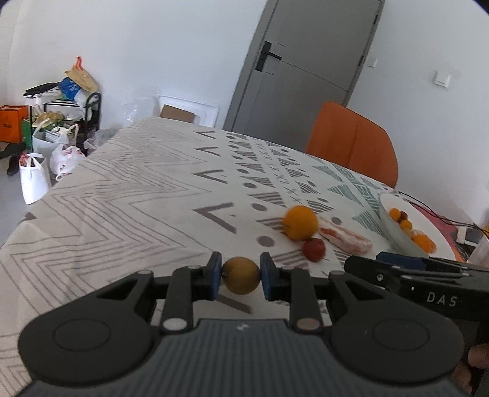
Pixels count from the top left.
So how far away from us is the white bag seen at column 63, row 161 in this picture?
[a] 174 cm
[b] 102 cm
b
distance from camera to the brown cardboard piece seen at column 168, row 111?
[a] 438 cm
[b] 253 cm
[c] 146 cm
c
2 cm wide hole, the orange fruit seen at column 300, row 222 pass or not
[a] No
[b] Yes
a
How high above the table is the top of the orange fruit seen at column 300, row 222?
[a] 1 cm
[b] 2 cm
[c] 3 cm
c
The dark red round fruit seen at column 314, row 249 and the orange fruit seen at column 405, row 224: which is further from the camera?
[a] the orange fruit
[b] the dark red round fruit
a
